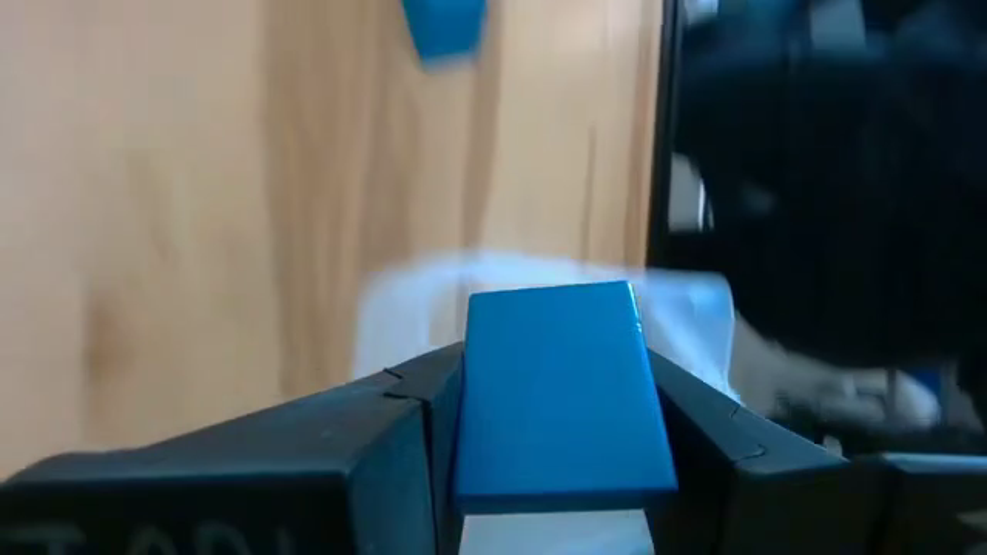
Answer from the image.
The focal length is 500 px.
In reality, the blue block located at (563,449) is 0.03 meters wide.
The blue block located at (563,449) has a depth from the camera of 0.07 meters.
